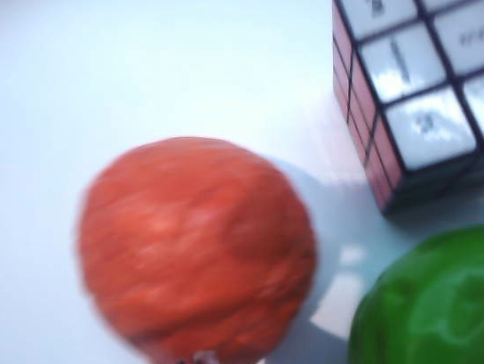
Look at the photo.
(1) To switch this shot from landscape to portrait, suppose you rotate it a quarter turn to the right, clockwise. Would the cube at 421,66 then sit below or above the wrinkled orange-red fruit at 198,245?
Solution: below
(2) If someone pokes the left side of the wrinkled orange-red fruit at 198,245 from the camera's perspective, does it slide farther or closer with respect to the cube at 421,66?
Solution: closer
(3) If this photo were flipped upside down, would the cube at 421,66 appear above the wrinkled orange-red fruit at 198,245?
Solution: no
